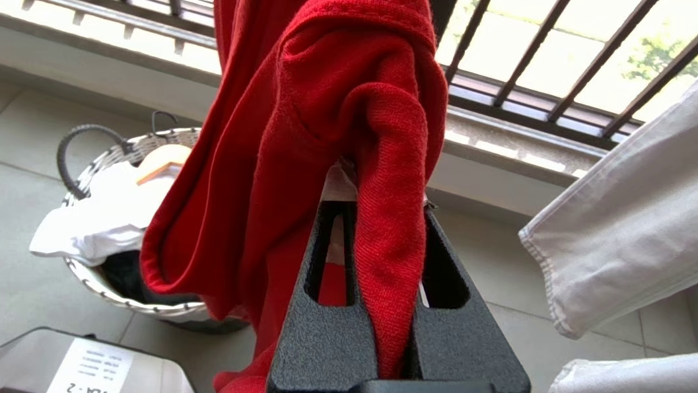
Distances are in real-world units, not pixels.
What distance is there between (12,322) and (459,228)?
3.525 feet

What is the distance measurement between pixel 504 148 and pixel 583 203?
1.298 ft

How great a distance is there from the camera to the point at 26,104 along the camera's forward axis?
118.1 cm

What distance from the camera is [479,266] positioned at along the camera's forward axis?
1.12 m

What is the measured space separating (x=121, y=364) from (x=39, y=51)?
0.86m

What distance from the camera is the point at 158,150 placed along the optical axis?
2.537 ft

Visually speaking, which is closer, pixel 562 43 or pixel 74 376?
pixel 74 376

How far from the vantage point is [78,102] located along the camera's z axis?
1.20 m

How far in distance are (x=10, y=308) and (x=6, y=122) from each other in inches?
21.68

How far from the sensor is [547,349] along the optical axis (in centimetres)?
102.1

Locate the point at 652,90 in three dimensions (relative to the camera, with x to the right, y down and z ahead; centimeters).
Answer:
(61.5, -21.5, 88.2)

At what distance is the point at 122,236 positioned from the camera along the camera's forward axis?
673 mm

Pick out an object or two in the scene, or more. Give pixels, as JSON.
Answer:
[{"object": "red garment", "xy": [333, 83]}]

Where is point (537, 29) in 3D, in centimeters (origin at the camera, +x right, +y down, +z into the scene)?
(37.1, -33.0, 85.1)

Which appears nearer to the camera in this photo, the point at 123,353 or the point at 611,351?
the point at 123,353

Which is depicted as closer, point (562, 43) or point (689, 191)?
point (689, 191)

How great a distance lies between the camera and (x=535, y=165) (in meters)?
0.98

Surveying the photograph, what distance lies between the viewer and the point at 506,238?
3.884ft
